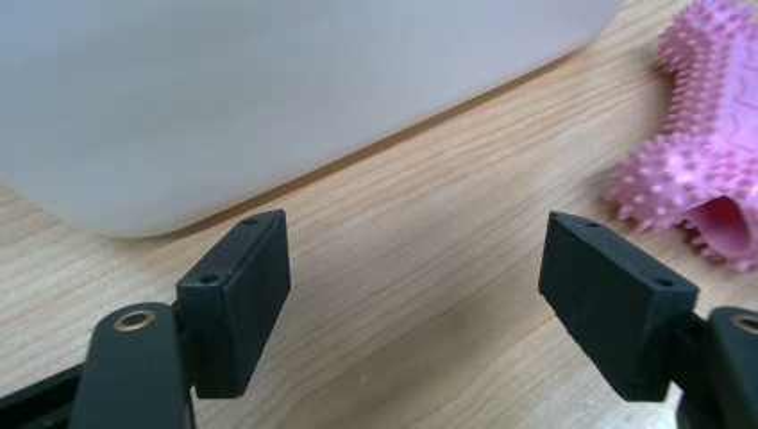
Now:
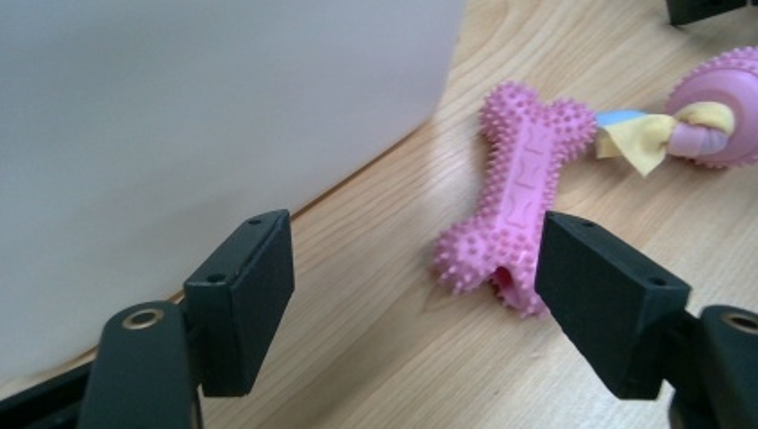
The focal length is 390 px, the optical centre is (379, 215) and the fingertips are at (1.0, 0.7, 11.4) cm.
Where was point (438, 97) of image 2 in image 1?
[611, 16]
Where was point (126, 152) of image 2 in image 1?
out of view
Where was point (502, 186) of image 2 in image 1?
[718, 103]
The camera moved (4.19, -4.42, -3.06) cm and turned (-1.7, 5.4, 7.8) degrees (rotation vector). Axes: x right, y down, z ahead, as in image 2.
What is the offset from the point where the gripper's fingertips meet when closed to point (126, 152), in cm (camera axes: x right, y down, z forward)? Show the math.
In image 1: out of view, so can't triangulate
Estimated depth: about 10.1 cm
Right of the camera = (x - centre x) * depth / focal length = (126 - 379) * 10.1 / 390 = -6.6 cm
Down from the camera = (y - centre y) * depth / focal length = (152 - 215) * 10.1 / 390 = -1.6 cm
From the fingertips = (right, down, depth) - fingertips = (-6.6, -1.6, 10.1) - (1.0, 0.7, 11.4) = (-7.6, -2.3, -1.3) cm
Would closing now pinch that exact spot? no
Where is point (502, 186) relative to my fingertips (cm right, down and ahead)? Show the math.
In image 1: (718, 103)
Lens distortion: small
Corrected for the turn = (718, 103) rotated by (1.7, -5.4, -7.8) degrees = (644, 59)
Shift in x = 644 - 502 = 142 px
Pixels from centre = 644 - 379 = 265 px
Depth = (focal length * move right - pixels from centre * move ahead) / shift = (390 * 4.19 - 265 * (-3.06)) / 142 = (1634.1 - (-810.9)) / 142 = 2445 / 142 = 17.2 cm
Right of the camera = (x - centre x) * depth / focal length = (502 - 379) * 17.2 / 390 = 5.4 cm
Down from the camera = (y - centre y) * depth / focal length = (186 - 215) * 17.2 / 390 = -1.3 cm
From the fingertips = (right, down, depth) - fingertips = (5.4, -1.3, 17.2) - (1.0, 0.7, 11.4) = (4.4, -2.0, 5.8) cm
Would closing now pinch that exact spot? no
